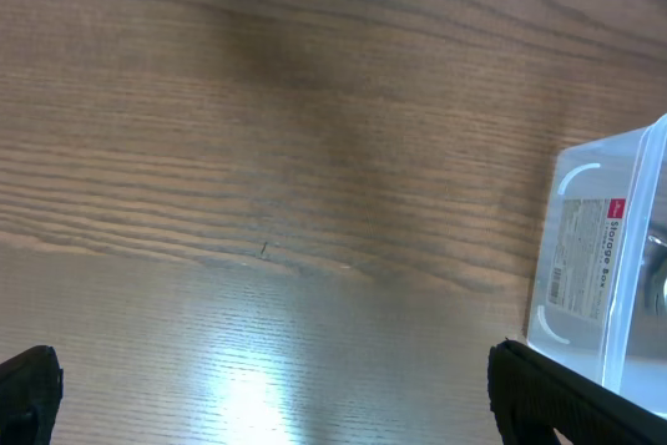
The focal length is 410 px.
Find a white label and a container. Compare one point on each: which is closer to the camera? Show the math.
White label: at (591, 221), depth ~ 26.6 cm
Container: at (602, 330), depth ~ 23.9 cm
Compare the depths: 23.9 < 26.6
Closer: container
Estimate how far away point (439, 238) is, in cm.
32.2
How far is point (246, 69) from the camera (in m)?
0.31
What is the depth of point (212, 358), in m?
0.32
